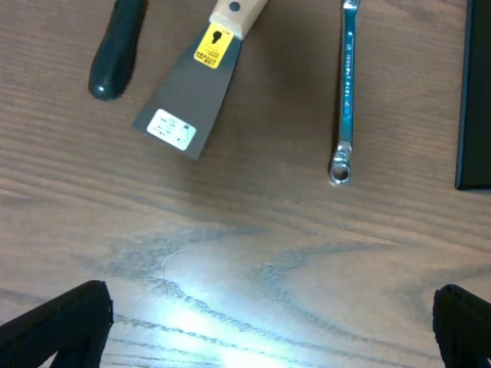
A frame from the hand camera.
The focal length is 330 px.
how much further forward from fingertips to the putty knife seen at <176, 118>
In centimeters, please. about 15.7 cm
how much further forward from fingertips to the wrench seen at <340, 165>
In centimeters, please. about 15.4 cm
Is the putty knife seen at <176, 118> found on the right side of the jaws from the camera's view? no
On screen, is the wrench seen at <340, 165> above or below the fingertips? above
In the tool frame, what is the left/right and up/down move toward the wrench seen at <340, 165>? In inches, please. right 1.9 in / down 0.9 in
